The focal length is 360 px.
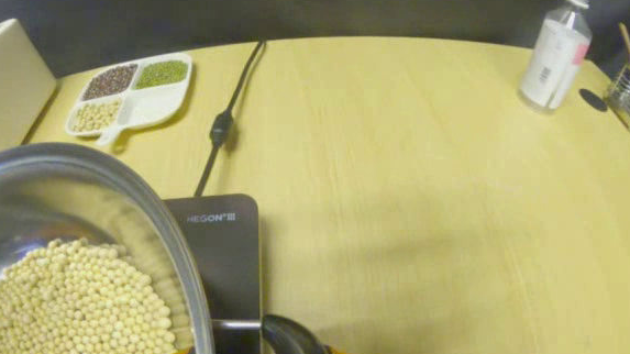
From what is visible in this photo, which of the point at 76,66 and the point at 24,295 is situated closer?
the point at 24,295

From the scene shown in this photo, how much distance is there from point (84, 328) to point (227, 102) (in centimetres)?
30.2

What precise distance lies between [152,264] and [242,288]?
2.13 inches

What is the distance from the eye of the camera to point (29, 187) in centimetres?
16.1

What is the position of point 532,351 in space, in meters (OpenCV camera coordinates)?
(0.177, 0.143, 0.205)

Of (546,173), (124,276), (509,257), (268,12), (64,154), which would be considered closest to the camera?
(64,154)

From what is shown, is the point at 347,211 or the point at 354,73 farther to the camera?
the point at 354,73

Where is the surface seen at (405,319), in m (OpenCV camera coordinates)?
(0.068, 0.113, 0.230)

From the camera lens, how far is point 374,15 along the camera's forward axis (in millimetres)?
458

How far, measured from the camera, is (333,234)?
277 millimetres

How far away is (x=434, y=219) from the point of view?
28.6 centimetres

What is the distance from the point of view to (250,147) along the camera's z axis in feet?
1.115

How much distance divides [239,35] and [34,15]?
0.962ft

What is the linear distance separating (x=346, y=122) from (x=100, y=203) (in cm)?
26.0

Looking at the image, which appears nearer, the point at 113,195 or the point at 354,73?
the point at 113,195

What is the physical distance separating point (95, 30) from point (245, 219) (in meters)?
0.400

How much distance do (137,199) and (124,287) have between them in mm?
79

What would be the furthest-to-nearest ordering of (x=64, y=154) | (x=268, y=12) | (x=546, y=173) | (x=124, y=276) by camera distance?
(x=268, y=12) → (x=546, y=173) → (x=124, y=276) → (x=64, y=154)

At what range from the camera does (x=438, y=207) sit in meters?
0.294

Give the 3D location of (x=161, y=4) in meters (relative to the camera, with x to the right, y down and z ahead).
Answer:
(-0.196, -0.276, 0.399)

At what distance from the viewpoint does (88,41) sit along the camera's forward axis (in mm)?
386

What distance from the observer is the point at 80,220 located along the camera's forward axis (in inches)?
7.29

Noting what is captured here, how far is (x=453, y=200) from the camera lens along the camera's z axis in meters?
0.299
